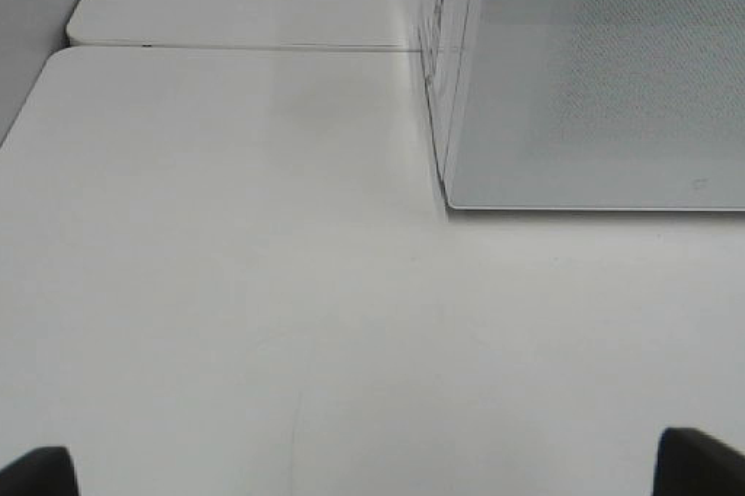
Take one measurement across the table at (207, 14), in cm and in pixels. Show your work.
Real size ≈ 34.4 cm
Edges: (73, 14), (409, 14)
Apparent size = 409 - 73 = 336 px
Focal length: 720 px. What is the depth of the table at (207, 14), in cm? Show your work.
Depth = focal length * real size / apparent size = 720 * 34.4 / 336 = 73.7 cm
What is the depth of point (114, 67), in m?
0.673
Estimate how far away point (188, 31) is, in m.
0.721
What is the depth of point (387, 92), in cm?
66.3
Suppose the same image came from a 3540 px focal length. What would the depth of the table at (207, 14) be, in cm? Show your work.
Depth = focal length * real size / apparent size = 3540 * 34.4 / 336 = 362.4 cm
